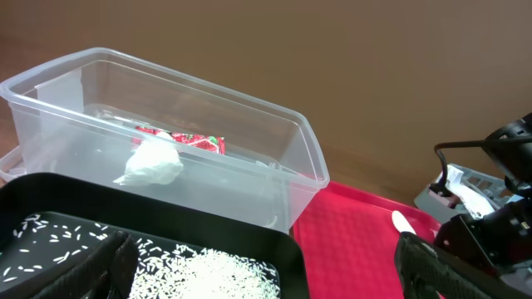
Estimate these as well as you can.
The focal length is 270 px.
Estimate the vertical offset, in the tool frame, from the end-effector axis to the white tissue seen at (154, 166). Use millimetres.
down 55
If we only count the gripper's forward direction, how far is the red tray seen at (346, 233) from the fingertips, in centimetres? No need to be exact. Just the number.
22
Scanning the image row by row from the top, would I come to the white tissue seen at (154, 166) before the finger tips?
yes
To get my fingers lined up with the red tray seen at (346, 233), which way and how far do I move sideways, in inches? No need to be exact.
right 4
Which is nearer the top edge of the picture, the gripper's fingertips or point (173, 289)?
the gripper's fingertips
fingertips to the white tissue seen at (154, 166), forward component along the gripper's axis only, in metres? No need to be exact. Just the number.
0.15
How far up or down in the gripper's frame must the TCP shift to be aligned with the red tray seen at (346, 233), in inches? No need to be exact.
down 8
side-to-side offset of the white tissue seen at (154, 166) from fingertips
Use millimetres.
left 107
